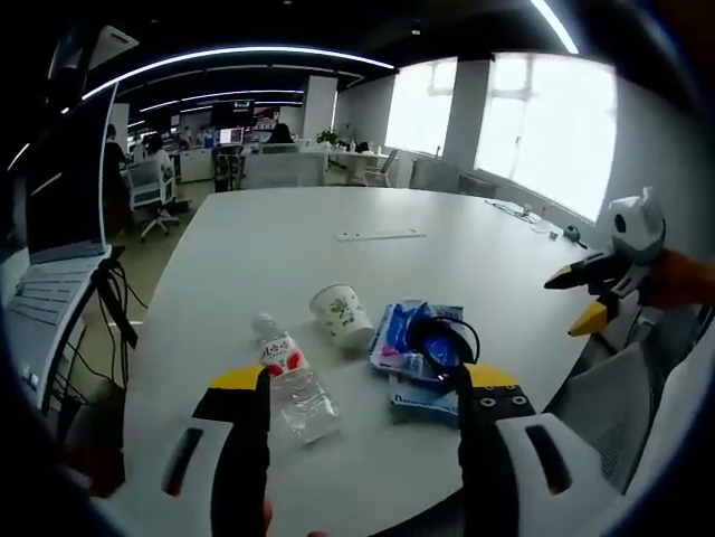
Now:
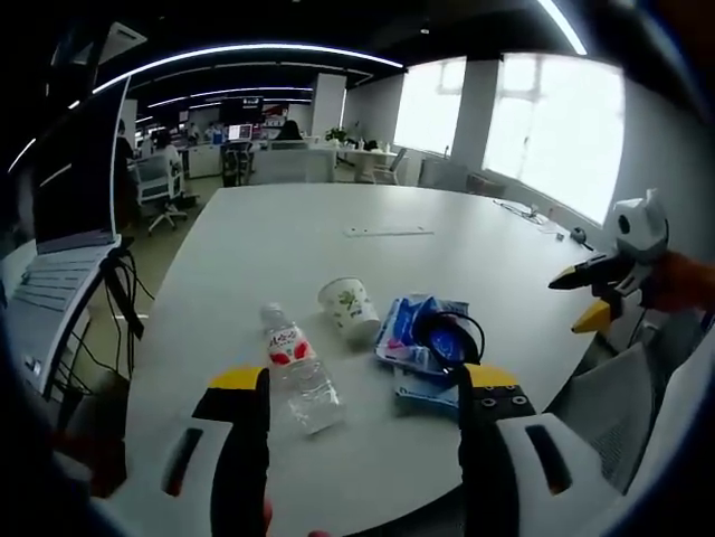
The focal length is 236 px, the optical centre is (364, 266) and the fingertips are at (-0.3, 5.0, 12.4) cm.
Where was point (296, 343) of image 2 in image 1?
[288, 354]
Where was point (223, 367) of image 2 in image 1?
[220, 372]
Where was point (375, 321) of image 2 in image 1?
[369, 329]
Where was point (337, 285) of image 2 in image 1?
[329, 293]
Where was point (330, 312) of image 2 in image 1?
[322, 321]
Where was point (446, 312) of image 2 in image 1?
[440, 317]
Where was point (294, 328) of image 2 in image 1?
[286, 338]
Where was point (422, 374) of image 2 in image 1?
[417, 381]
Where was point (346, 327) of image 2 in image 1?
[339, 335]
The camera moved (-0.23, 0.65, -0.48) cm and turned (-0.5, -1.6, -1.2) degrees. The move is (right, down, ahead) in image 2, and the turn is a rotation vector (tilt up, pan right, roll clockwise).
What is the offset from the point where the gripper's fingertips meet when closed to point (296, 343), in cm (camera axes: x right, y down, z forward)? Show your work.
In image 1: (288, 354)
Lens distortion: small
Without the rotation = (288, 354) rotated by (0.5, 1.6, 1.2) degrees = (294, 349)
Disparity in y = 349 - 343 = 6 px, too small to triangulate
Estimated depth ≈ 23.9 cm
Right of the camera ≈ -7.5 cm
Down from the camera ≈ 8.4 cm
Offset = (right, down, depth) - fingertips = (-7.5, 8.4, 23.9) - (-0.3, 5.0, 12.4) = (-7.2, 3.4, 11.5) cm
Between the fingers? no
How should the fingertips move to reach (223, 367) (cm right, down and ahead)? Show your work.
In image 1: (220, 372)
Lens distortion: too large to triangulate
Estimated depth ≈ 24.3 cm
Right of the camera ≈ -18.1 cm
Down from the camera ≈ 13.0 cm
Offset = (right, down, depth) - fingertips = (-18.1, 13.0, 24.3) - (-0.3, 5.0, 12.4) = (-17.8, 8.0, 11.9) cm
Between the fingers? no
